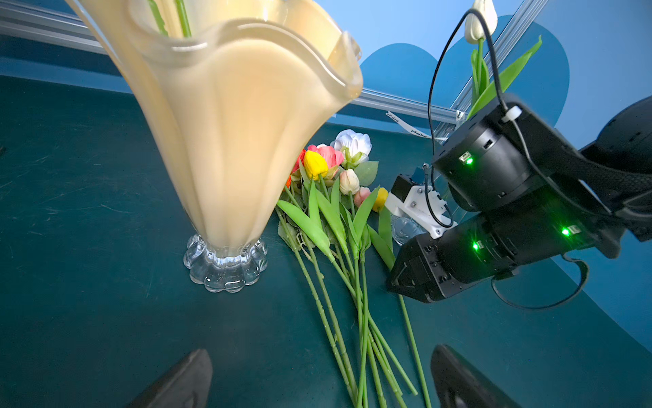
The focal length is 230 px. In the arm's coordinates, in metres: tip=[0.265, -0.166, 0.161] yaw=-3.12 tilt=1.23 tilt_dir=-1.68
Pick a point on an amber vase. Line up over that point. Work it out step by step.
Amber vase: pixel (239, 141)
Spot straight below the gripper: (265, 396)
Gap right in the image ≈ -0.053 m
Gap up in the image ≈ 0.077 m
Image right, in the arm's axes = (cos(yaw), sin(yaw)) = (cos(-3.12), sin(-3.12)) = (-1.000, -0.022)
Image up, in the arm's axes = (-sin(yaw), cos(yaw)) = (0.022, -1.000)
Move = gap right × image right + gap up × image up = -0.053 × (-1.000, -0.022) + 0.077 × (0.022, -1.000) = (0.055, -0.076) m
Goal = tip + move = (0.265, -0.166) + (0.055, -0.076) = (0.320, -0.242) m
Length of the move = √(0.055² + (-0.076)²) = 0.094 m
Lined up to begin with (within 0.02 m)? 0.094 ≥ 0.02, so no
